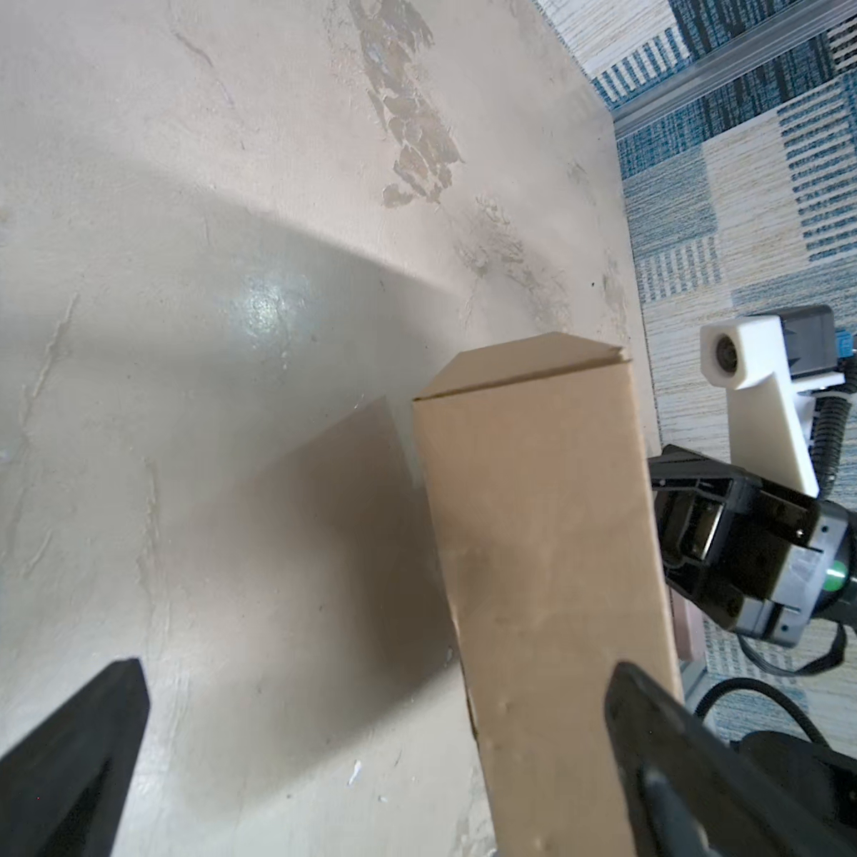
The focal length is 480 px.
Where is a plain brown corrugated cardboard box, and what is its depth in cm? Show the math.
Pixel: (525, 418)
Opposite edges: (453, 621), (663, 580)
Span in the image = √((663 - 453)² + (621 - 580)²) = 214 px
Real span ≈ 5.6 cm
Distance = focal length · real span / span in the image = 480 · 5.6 / 214 = 12.6 cm
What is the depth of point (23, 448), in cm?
14.8
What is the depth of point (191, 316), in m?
0.195
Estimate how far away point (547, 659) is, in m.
0.133
